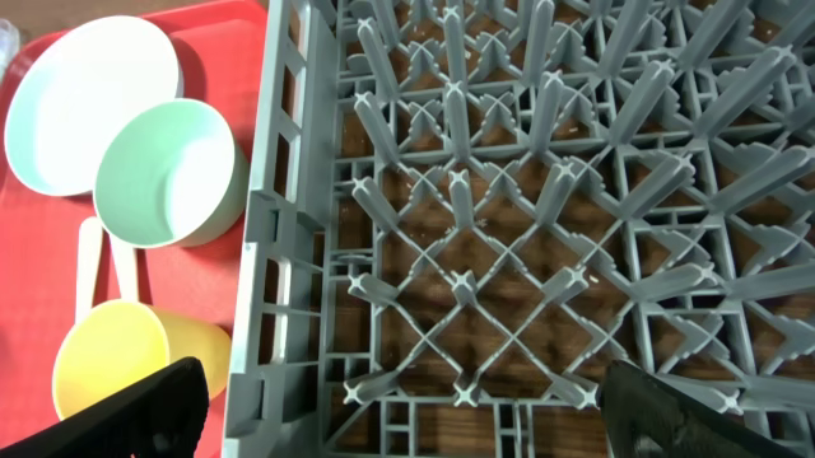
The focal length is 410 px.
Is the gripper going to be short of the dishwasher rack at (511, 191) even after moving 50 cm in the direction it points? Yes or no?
No

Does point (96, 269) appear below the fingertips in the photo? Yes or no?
No

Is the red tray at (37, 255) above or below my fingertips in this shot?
Above

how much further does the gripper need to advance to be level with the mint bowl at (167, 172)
About 26.7 cm

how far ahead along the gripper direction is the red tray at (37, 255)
About 24.7 cm

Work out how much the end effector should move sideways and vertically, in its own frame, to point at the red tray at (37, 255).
Left by 32.8 cm; down by 10.2 cm

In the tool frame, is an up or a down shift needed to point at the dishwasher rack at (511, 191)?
Down

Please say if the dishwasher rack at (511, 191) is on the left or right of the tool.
Right

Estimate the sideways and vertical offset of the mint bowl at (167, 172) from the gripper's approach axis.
Left by 20.5 cm; down by 3.2 cm

